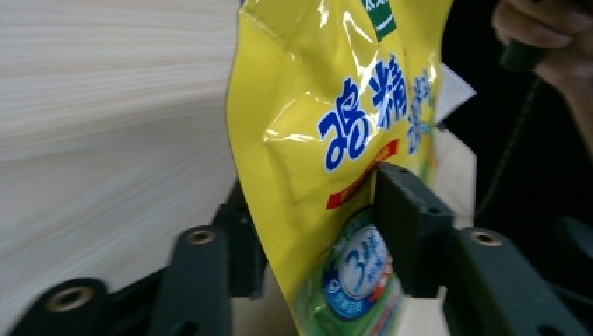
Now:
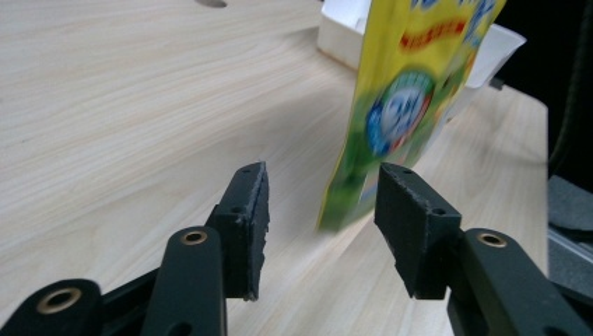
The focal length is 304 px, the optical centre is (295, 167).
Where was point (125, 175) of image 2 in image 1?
[41, 131]
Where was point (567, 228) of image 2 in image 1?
hidden
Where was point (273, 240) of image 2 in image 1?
hidden
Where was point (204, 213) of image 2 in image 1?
[139, 196]
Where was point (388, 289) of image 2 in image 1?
hidden
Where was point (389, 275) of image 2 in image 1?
hidden
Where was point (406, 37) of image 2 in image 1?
moved
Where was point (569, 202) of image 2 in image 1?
hidden
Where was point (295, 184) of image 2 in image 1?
hidden
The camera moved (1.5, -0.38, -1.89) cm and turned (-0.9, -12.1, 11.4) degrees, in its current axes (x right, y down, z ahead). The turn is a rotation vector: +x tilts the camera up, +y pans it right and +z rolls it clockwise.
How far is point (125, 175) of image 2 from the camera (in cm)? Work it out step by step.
In image 1: (41, 131)
Lens distortion: small
Without the rotation = (41, 131) rotated by (0.9, 12.1, -11.4) degrees = (132, 170)
Shift in x = 132 - 125 = 7 px, too small to triangulate
Estimated depth ~ 20.4 cm
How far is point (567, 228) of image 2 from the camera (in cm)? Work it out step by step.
In image 1: hidden, so can't triangulate
Estimated depth ~ 130.8 cm
